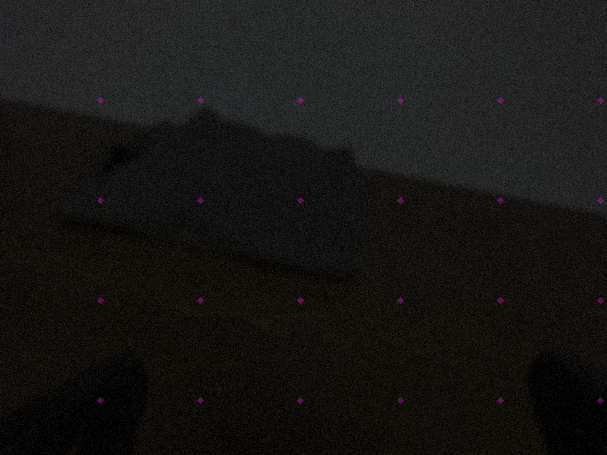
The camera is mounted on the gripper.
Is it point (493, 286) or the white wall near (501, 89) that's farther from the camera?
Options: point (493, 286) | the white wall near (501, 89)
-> the white wall near (501, 89)
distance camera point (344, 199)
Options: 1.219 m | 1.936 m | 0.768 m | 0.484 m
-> 0.484 m
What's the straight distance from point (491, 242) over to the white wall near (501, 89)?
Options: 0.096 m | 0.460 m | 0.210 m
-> 0.210 m
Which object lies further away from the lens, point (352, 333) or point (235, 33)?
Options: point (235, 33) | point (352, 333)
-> point (235, 33)
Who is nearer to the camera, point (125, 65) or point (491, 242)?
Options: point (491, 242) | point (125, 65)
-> point (491, 242)
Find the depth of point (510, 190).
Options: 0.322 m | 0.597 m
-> 0.597 m
